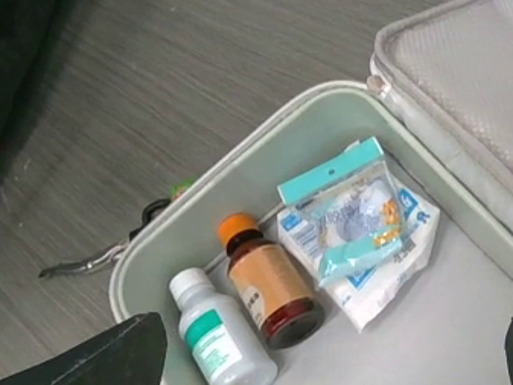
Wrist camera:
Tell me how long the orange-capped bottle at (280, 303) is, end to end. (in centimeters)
10.3 centimeters

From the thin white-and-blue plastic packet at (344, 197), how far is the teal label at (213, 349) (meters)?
0.134 meters

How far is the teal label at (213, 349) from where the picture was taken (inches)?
15.5 inches

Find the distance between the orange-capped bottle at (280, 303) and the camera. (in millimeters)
391 millimeters

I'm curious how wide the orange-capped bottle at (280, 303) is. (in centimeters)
4.2 centimeters

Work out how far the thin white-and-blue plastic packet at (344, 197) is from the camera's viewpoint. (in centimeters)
40.5 centimeters

